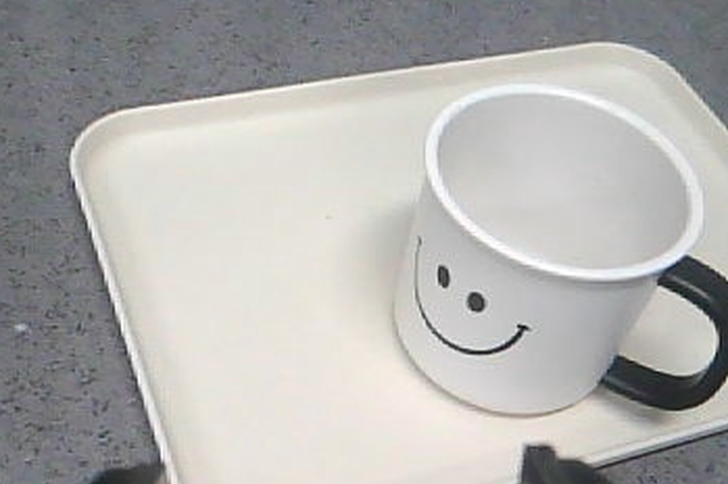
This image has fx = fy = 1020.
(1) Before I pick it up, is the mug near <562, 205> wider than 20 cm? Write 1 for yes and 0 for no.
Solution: 0
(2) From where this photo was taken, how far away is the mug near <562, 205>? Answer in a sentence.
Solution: In this image, the depth of the mug near <562, 205> is roughly 0.394 m.
